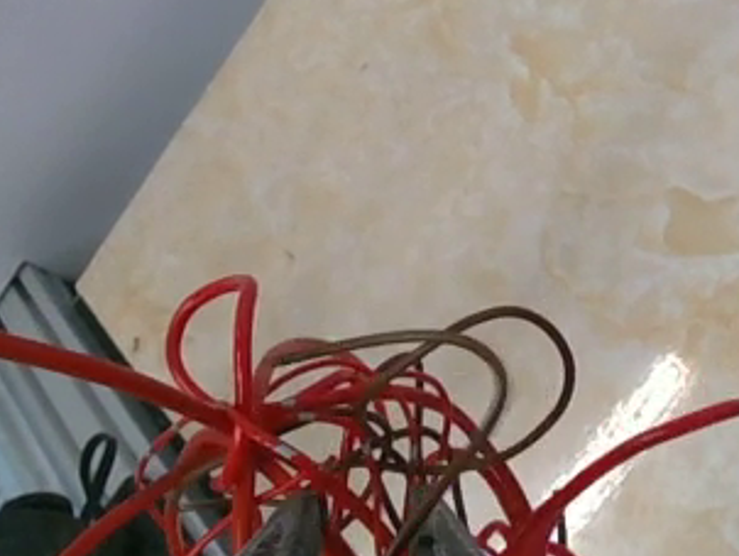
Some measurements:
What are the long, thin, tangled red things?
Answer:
Cables or wires
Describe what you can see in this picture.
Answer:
A tangle of red and brown cables lies over a shiny cream and beige marbled surface, with a grey area and a ridged metallic item at the left.
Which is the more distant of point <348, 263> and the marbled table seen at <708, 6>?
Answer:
point <348, 263>
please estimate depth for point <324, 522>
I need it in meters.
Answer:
0.148 m
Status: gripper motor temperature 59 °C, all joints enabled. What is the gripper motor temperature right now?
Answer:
The gripper motor temperature is 59 °C.
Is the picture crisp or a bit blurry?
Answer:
A bit blurry
